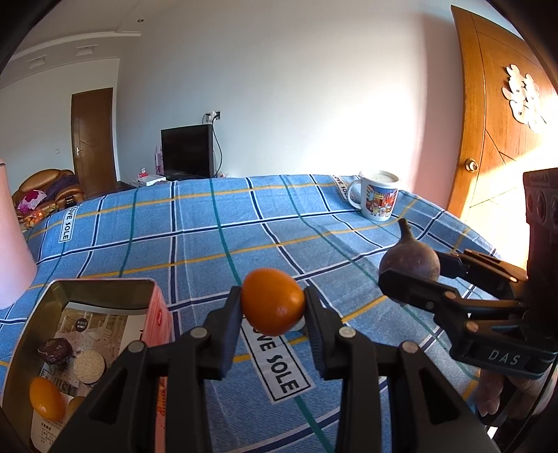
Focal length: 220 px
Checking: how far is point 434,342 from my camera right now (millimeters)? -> Estimated at 156 mm.
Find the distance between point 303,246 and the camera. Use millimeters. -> Looks like 321 mm.
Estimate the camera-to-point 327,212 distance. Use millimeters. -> Around 444 mm.
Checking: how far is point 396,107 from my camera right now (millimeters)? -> Point 396,107 sits about 825 mm away.
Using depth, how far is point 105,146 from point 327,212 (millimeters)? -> That's roughly 4458 mm.
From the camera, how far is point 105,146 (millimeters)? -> About 2868 mm.
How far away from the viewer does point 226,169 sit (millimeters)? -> Around 1659 mm.
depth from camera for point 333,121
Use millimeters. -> Depth: 1063 mm.
